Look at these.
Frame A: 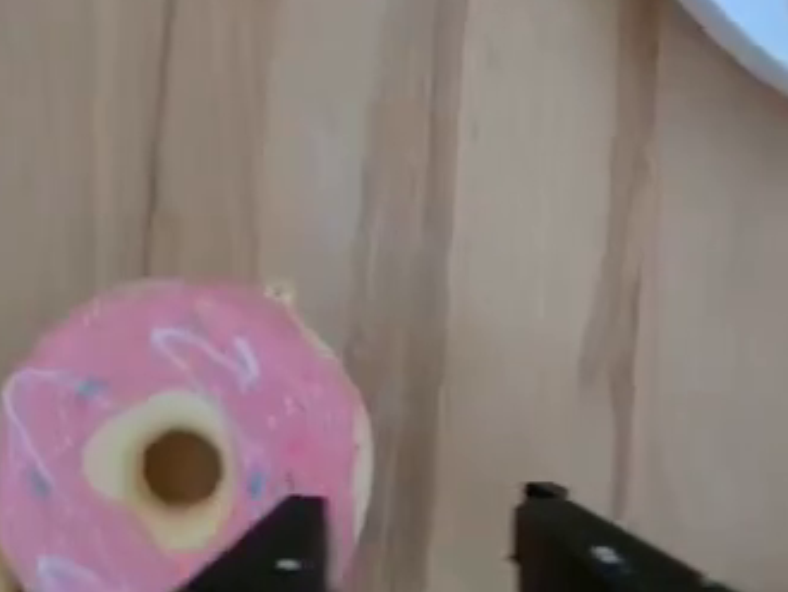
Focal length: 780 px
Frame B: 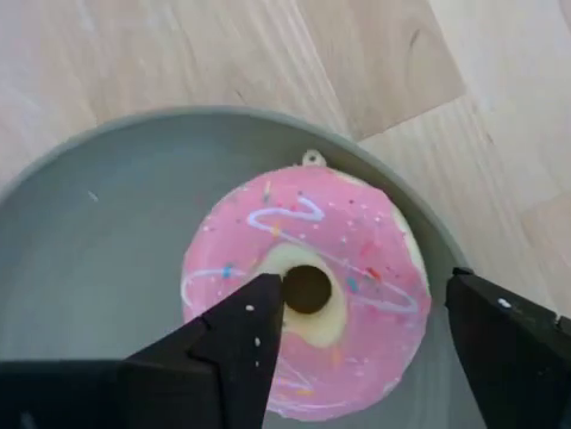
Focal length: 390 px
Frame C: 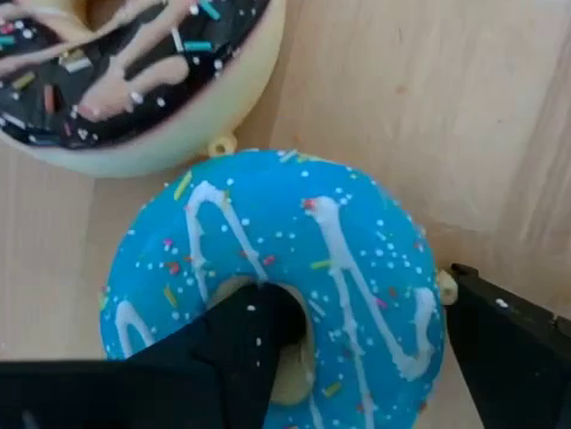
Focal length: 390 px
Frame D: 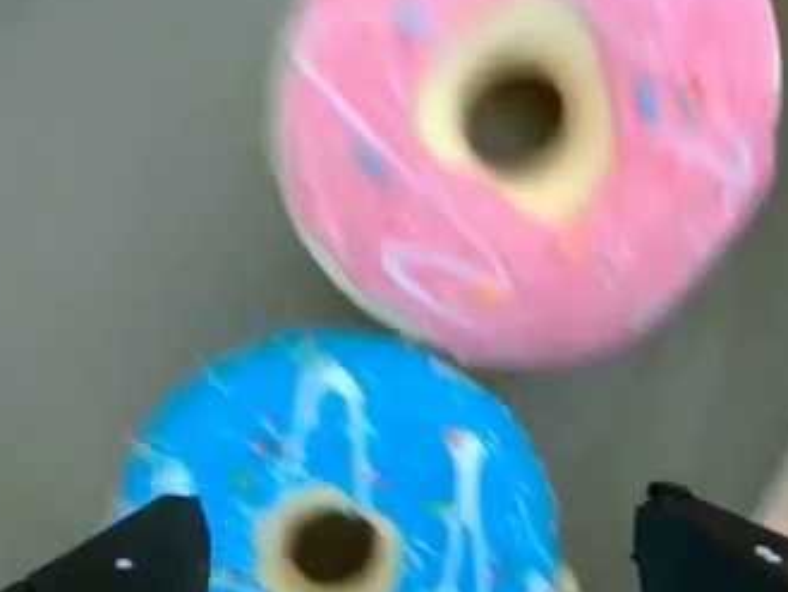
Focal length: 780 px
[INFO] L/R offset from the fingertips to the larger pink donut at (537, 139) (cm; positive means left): -2.4
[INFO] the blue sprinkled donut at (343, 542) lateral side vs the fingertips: left
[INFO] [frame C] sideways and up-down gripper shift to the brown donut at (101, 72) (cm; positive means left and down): [5.7, -5.6]
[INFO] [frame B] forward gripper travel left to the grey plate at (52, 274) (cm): 4.3
